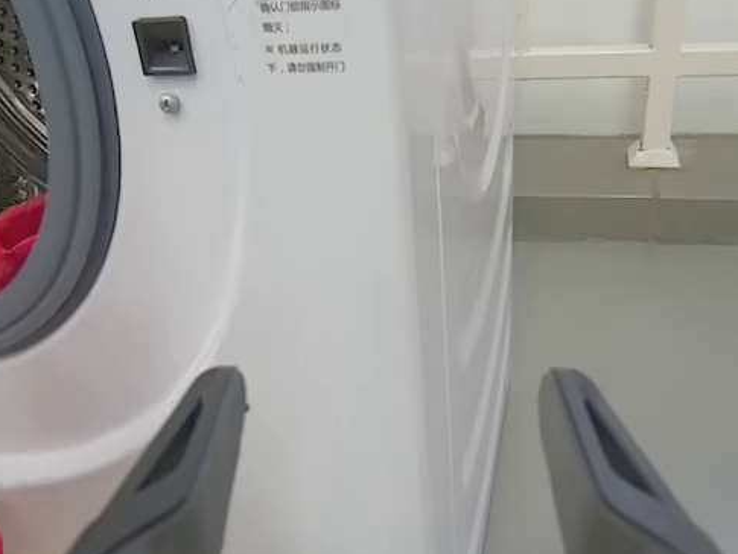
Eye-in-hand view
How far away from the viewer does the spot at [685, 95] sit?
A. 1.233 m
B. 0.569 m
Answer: A.
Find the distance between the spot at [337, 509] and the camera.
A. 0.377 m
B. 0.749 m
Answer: A.
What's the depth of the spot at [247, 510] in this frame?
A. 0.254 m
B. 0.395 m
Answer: B.
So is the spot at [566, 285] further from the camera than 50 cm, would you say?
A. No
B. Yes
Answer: B.
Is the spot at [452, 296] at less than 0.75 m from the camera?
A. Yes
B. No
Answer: A.
